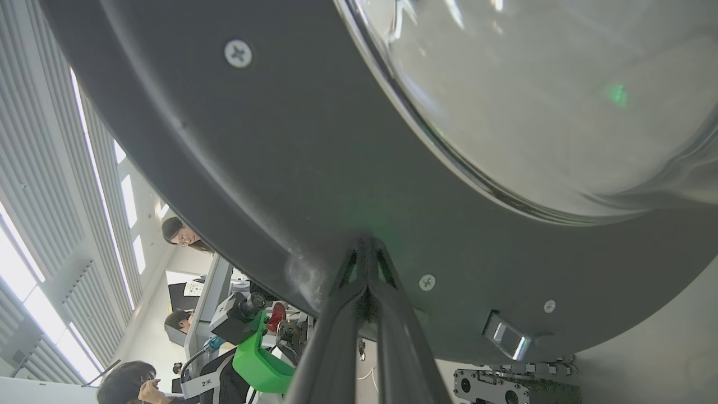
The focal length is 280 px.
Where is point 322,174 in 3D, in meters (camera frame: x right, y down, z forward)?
(-0.013, -0.020, 0.104)

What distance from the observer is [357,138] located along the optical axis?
0.349 feet

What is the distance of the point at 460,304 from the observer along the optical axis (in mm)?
131

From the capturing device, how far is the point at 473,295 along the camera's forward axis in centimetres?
13.1

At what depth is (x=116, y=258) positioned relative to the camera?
2.679 meters

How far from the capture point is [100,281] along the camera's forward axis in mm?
2527

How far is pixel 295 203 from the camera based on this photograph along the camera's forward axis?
0.103 meters

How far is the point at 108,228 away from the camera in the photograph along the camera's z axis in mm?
2517

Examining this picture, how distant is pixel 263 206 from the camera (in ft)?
0.330
